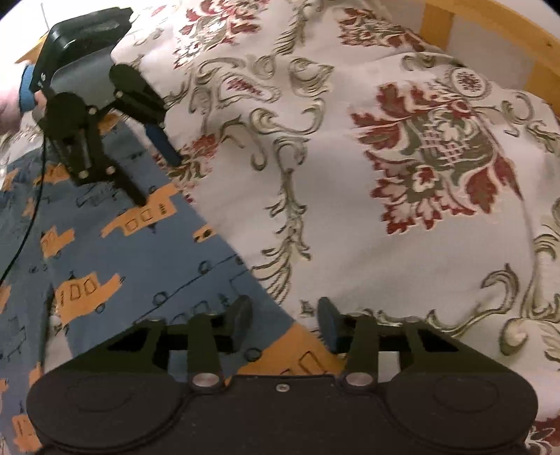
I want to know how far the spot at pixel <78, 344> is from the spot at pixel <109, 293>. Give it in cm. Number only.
5.4
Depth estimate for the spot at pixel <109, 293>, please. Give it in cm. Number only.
17.1
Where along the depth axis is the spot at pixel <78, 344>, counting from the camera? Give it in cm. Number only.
14.9
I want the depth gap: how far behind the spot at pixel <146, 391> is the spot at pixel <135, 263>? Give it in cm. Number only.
13.0
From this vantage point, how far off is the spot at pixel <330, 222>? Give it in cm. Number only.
18.1
